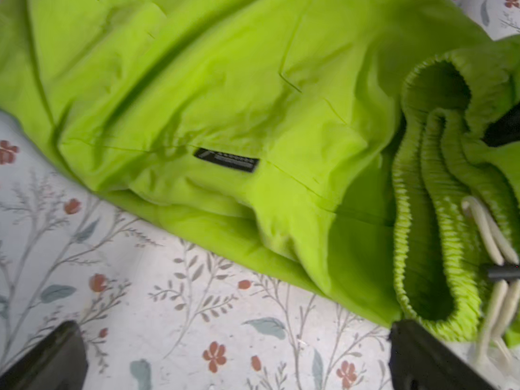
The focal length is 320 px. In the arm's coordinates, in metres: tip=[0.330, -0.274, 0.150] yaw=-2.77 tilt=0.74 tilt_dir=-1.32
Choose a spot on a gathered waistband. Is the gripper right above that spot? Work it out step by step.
Gathered waistband: at (432, 188)
Where the gripper would land: (214, 284)
Gap right in the image ≈ 0.135 m
Gap up in the image ≈ 0.056 m
Image right, in the arm's axes = (cos(yaw), sin(yaw)) = (cos(-2.77), sin(-2.77)) = (-0.932, -0.363)
Image up, in the arm's axes = (-sin(yaw), cos(yaw)) = (0.363, -0.932)
Move = gap right × image right + gap up × image up = 0.135 × (-0.932, -0.363) + 0.056 × (0.363, -0.932) = (-0.105, -0.101) m
New position = tip + move = (0.330, -0.274) + (-0.105, -0.101) = (0.225, -0.375) m
Distance to move = √((-0.105)² + (-0.101)²) = 0.146 m
Lined up (within 0.02 m)? 0.146 ≥ 0.02, so no
